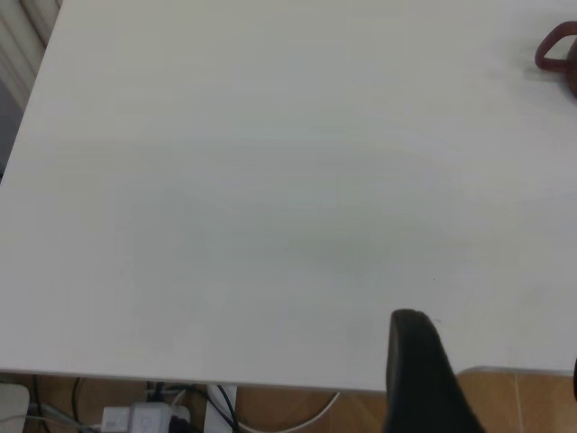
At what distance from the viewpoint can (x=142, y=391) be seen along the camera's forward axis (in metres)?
1.15

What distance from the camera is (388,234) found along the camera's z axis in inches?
19.88

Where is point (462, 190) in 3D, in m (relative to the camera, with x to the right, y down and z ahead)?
(0.158, -0.031, 0.523)

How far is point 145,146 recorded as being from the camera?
549 millimetres

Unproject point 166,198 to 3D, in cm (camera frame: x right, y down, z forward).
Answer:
(-12.2, -2.4, 52.4)

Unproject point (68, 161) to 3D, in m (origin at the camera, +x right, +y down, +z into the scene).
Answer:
(-0.221, -0.060, 0.543)

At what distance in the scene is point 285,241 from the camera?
504 mm

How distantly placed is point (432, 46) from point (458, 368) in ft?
1.12

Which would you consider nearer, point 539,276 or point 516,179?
point 539,276

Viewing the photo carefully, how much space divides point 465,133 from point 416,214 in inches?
4.14

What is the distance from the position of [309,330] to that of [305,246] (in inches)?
3.04

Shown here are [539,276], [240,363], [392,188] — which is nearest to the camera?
[240,363]

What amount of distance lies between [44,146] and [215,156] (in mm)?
170

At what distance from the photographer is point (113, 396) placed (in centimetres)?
114.7

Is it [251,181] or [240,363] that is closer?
[240,363]

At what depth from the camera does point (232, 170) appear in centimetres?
53.6

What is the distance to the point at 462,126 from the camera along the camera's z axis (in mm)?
554

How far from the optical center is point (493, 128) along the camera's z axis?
55.3cm

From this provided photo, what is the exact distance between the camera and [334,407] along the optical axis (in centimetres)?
114.0

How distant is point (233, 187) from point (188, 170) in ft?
0.16

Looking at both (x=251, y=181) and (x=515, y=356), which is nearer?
(x=515, y=356)

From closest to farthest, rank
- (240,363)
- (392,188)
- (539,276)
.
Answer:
(240,363) < (539,276) < (392,188)

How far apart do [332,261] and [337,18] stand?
290 mm
